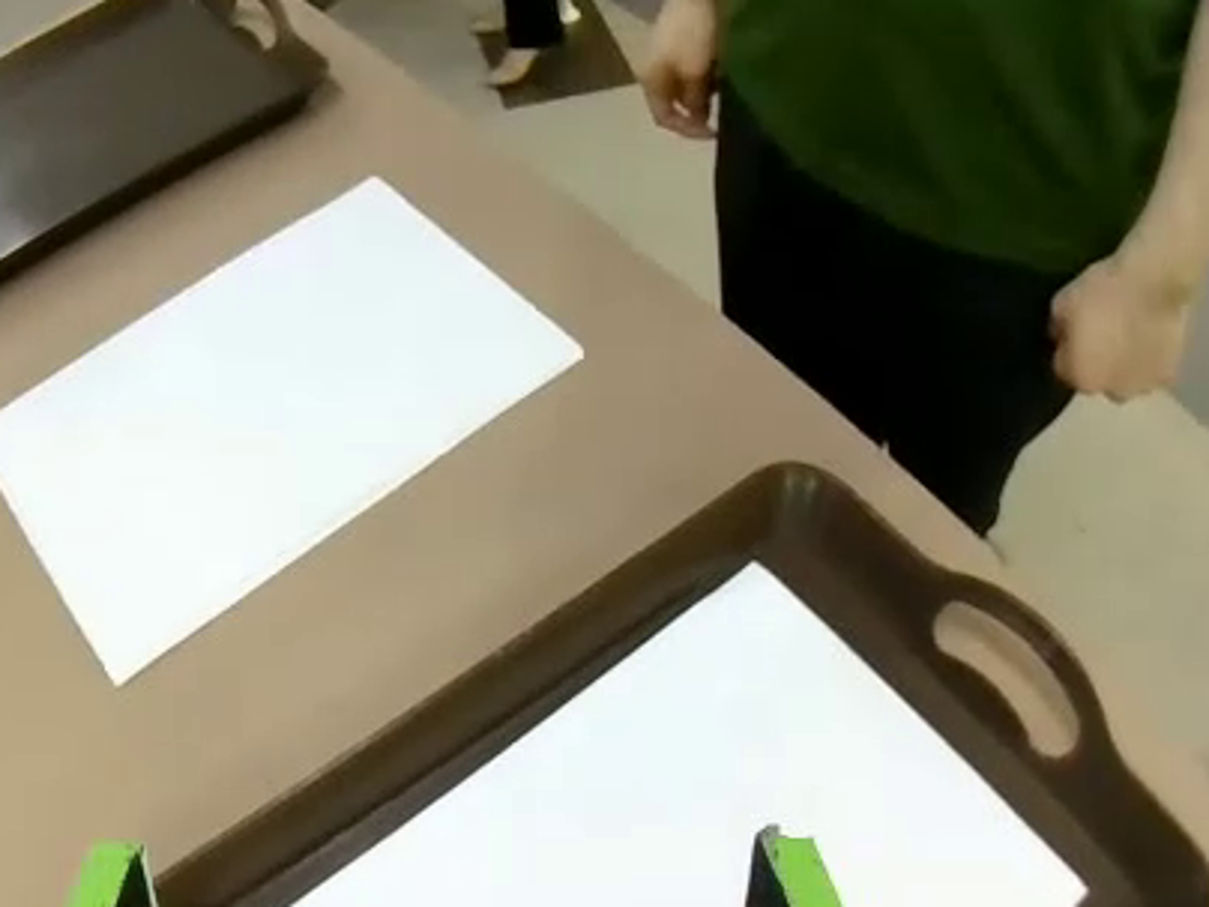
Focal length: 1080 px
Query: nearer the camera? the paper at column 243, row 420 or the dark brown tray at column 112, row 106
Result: paper
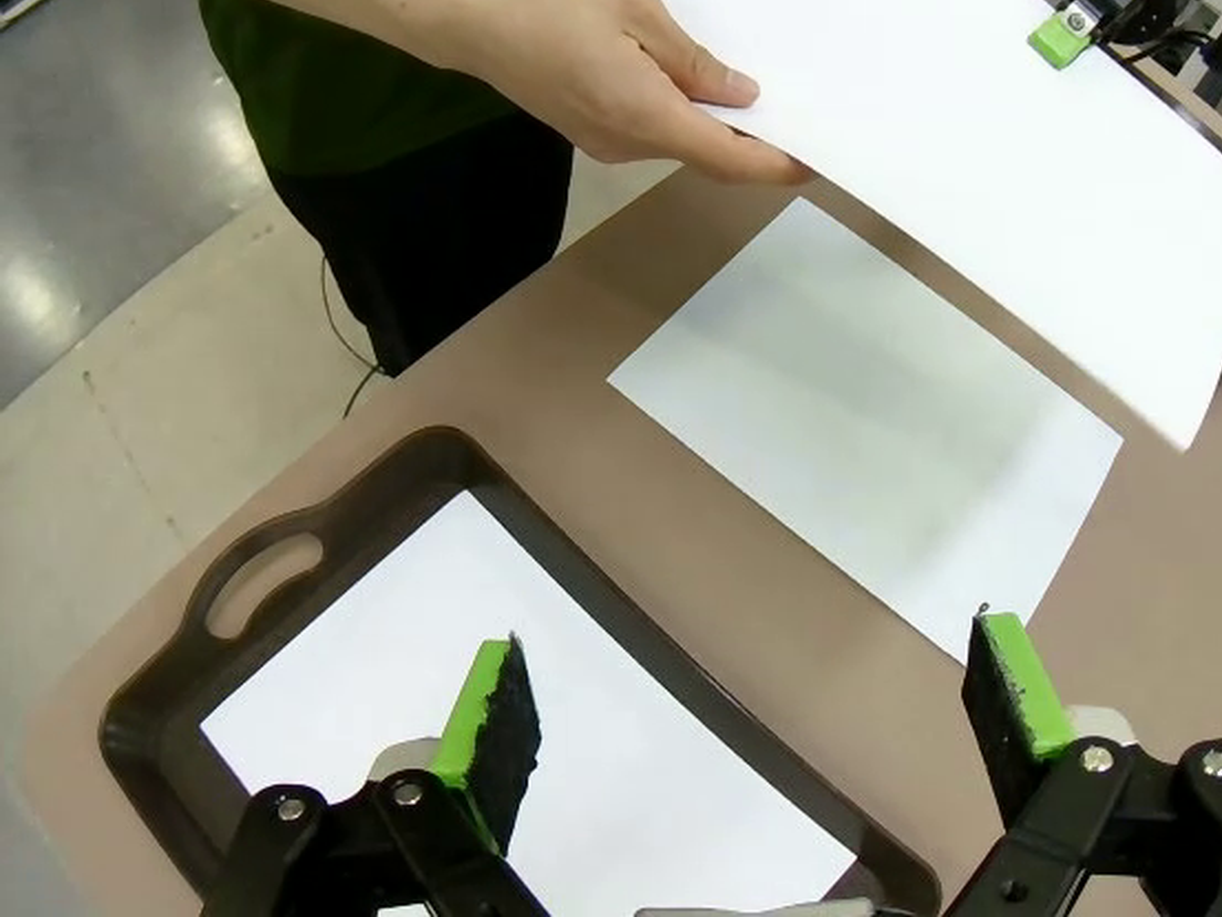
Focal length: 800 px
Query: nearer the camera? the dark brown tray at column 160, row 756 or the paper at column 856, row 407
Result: dark brown tray
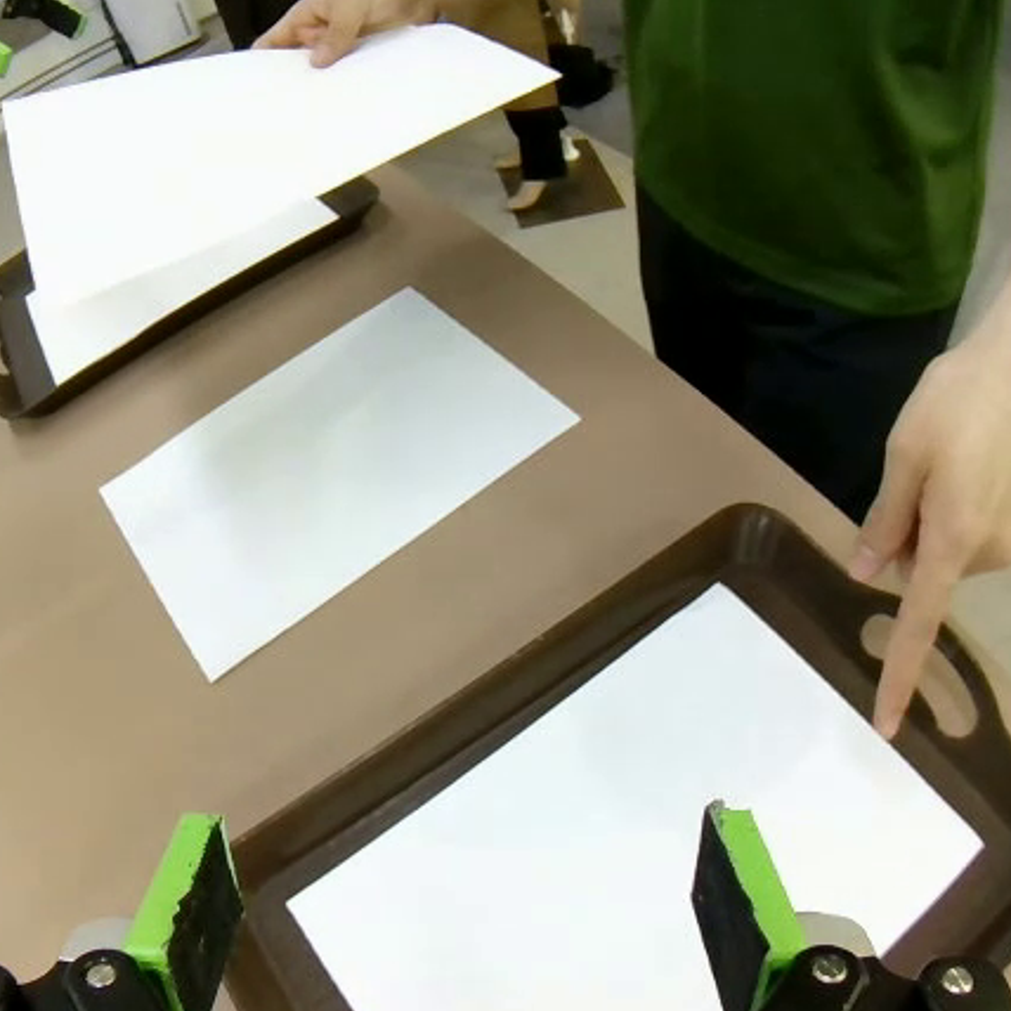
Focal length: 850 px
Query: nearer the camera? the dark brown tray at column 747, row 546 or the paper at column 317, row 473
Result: dark brown tray
